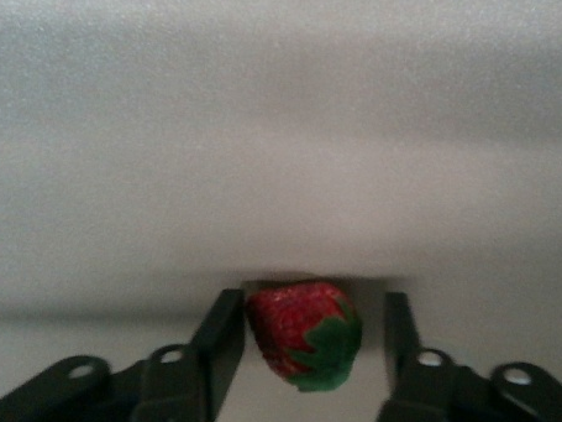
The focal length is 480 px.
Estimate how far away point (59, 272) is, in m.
0.15
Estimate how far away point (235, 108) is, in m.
0.14
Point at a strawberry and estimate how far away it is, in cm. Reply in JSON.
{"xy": [304, 333], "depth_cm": 13.4}
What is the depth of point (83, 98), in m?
0.14
